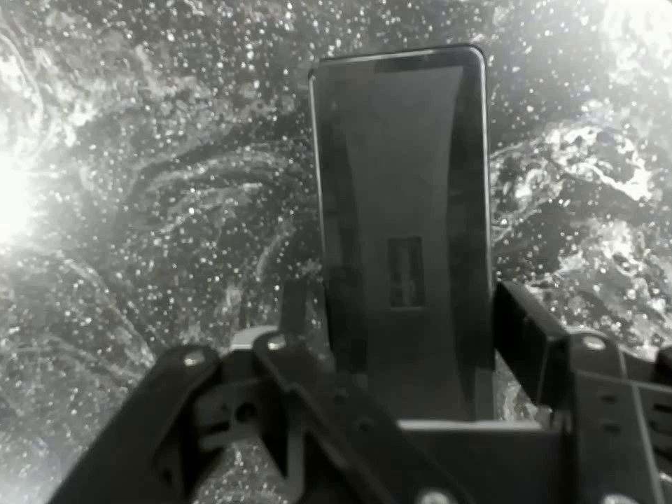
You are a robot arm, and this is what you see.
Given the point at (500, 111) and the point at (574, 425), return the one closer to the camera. The point at (574, 425).
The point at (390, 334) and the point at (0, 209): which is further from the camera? The point at (0, 209).
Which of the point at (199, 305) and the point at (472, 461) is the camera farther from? The point at (199, 305).
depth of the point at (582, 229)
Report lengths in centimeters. 17.1cm.
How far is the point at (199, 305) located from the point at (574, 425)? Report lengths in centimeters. 13.2cm.
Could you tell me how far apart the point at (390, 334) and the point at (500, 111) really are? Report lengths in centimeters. 7.9cm.
